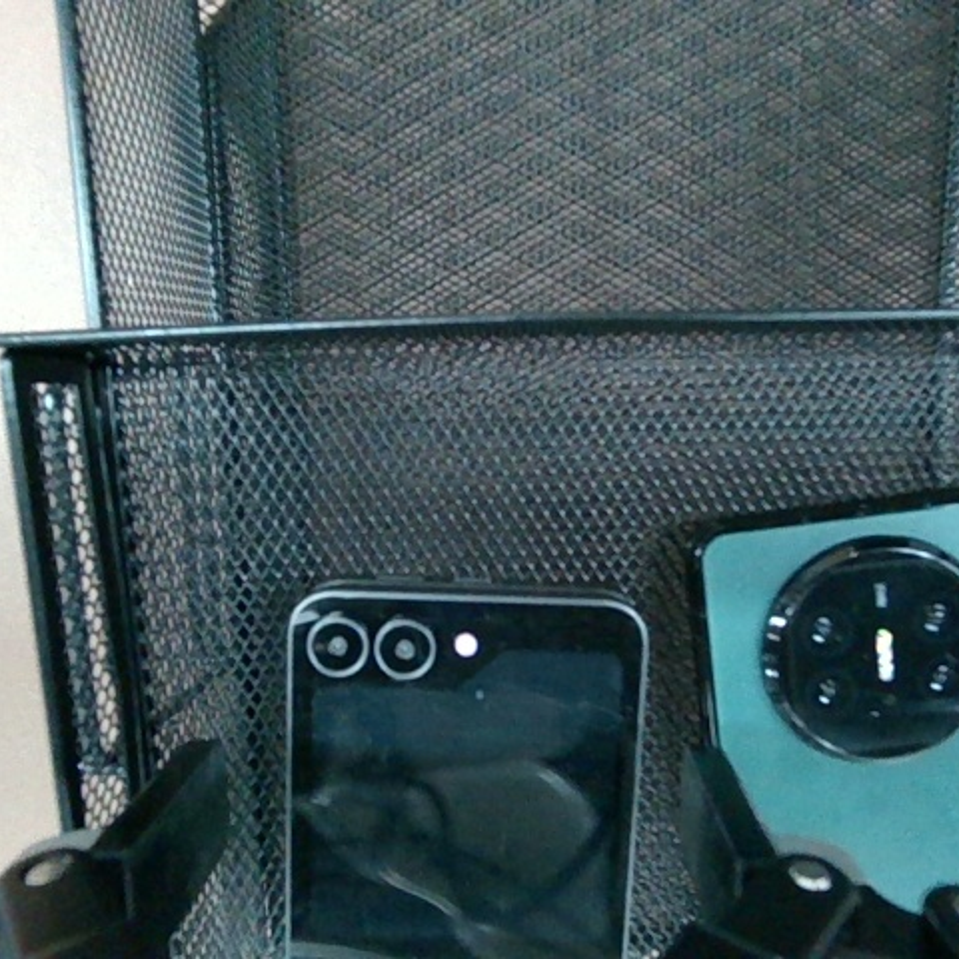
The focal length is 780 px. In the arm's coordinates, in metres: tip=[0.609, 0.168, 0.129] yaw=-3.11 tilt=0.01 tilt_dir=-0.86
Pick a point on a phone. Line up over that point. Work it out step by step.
Phone: at (464, 718)
Going straight down, the gripper lands at: (461, 764)
Error right in the image ≈ 0.000 m
Error up in the image ≈ 0.012 m
Image right, in the arm's axes = (cos(yaw), sin(yaw)) = (cos(-3.11), sin(-3.11)) = (-1.000, -0.032)
Image up, in the arm's axes = (-sin(yaw), cos(yaw)) = (0.032, -1.000)
Move = error right × image right + error up × image up = 0.000 × (-1.000, -0.032) + 0.012 × (0.032, -1.000) = (0.000, -0.012) m
Target = tip + move = (0.609, 0.168) + (0.000, -0.012) = (0.609, 0.156) m
Distance to move = √(0.000² + (-0.012)²) = 0.012 m
Lined up before the move (within 0.02 m)? 0.012 < 0.02, so yes
